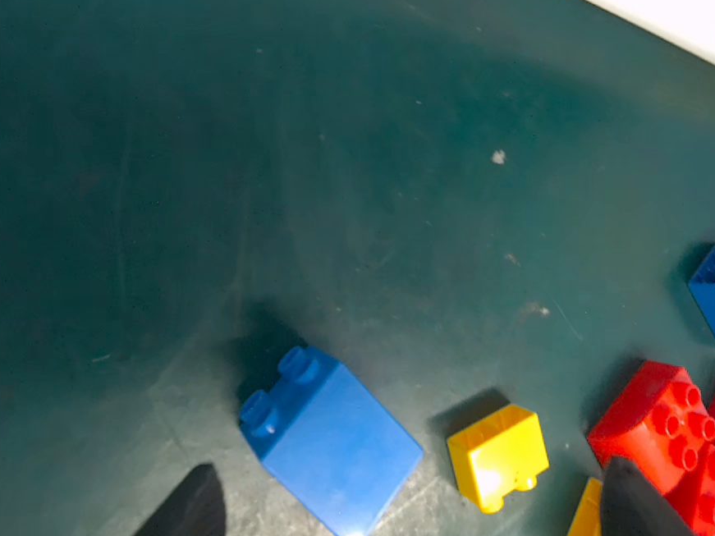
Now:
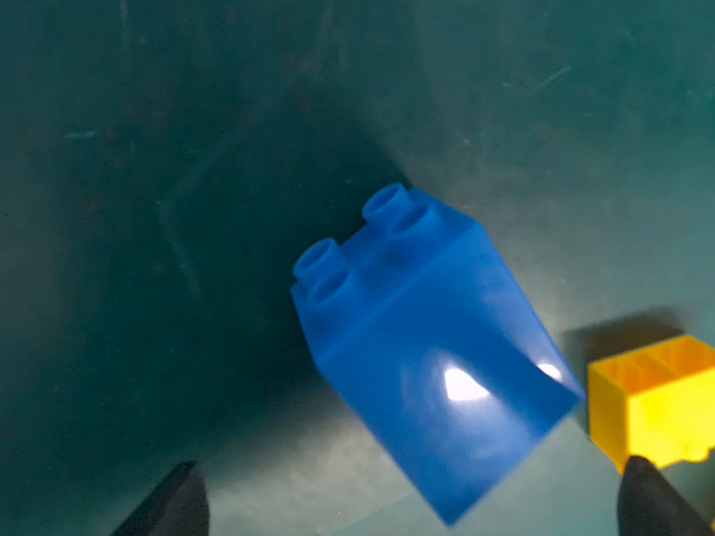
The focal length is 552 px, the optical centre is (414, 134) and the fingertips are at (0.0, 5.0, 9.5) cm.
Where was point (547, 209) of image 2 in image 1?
[399, 340]
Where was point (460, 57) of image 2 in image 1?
[326, 259]
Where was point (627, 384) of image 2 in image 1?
[469, 445]
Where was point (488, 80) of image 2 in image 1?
[345, 269]
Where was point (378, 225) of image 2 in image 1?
[288, 375]
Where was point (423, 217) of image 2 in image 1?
[311, 364]
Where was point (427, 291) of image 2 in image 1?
[320, 410]
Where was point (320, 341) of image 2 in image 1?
[261, 454]
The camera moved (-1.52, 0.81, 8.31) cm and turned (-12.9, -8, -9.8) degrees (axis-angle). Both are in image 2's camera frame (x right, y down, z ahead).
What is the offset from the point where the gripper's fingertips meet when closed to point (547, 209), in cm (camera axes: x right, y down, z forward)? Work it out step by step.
Same point in image 1: (399, 340)
Lens distortion: small
Corrected for the turn = (399, 340) rotated by (12.9, 8, 9.8) degrees = (452, 209)
Parallax in x = 452 − 547 = -95 px
Pixels from centre = 452 − 414 = 38 px
Depth = (focal length × move right − pixels from centre × move ahead) / parallax = (552 × (-1.52) − 38 × 8.31) / (-95) = (-839.04 − 315.78) / (-95) = -1154.82 / (-95) = 12.2 cm
Right of the camera = (x − centre x) × depth / focal length = (547 − 414) × 12.2 / 552 = 2.9 cm
Down from the camera = (y − centre y) × depth / focal length = (209 − 134) × 12.2 / 552 = 1.7 cm
From the fingertips = (right, down, depth) − fingertips = (2.9, 1.7, 12.2) − (0.0, 5.0, 9.5) = (2.9, -3.3, 2.7) cm
Is that point where the fingertips would close? no
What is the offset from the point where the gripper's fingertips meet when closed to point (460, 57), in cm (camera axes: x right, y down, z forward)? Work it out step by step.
Same point in image 1: (326, 259)
Lens distortion: small, but non-square pixels can throw off triangulation
Estimated depth ≈ 11.2 cm
Right of the camera = (x − centre x) × depth / focal length = (460 − 414) × 11.2 / 552 = 0.9 cm
Down from the camera = (y − centre y) × depth / focal length = (57 − 134) × 11.2 / 552 = -1.6 cm
From the fingertips = (right, down, depth) − fingertips = (0.9, -1.6, 11.2) − (0.0, 5.0, 9.5) = (0.9, -6.6, 1.7) cm
Is that point where the fingertips would close? no
